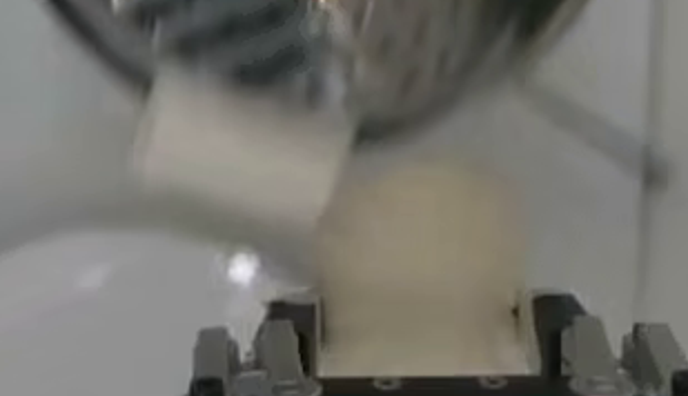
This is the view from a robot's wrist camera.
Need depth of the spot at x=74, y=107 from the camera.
around 18.9 inches
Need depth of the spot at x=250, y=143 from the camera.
around 12.1 inches
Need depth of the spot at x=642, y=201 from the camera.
around 23.1 inches
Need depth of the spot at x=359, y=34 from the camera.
around 15.0 inches
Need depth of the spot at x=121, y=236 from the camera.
around 18.1 inches
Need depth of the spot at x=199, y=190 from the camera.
around 12.2 inches
